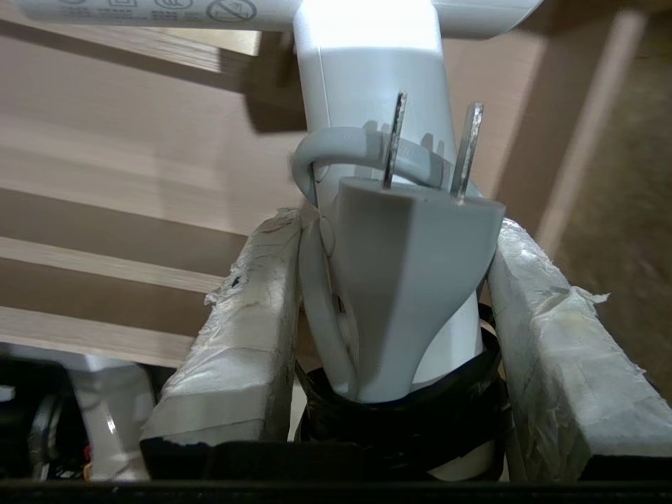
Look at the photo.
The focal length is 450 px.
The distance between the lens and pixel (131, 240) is 42.9 cm.
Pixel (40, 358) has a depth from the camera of 55.8 cm.
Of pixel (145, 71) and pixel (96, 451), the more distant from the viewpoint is pixel (96, 451).
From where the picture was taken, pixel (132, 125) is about 46.1 cm away.
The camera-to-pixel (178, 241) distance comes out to 45.1 cm.
